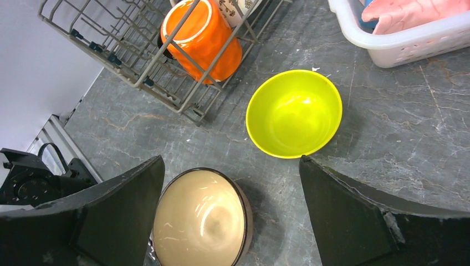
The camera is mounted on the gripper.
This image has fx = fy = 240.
Vertical direction of the lime-green bowl at column 294, row 112 from the tan bowl at column 203, row 224 in the frame: up
With respect to the lime-green bowl at column 294, row 112, the fingertips show up on the left side of the frame.
from the camera's view, the lime-green bowl at column 294, row 112 is, relative to the tan bowl at column 203, row 224, on the right.
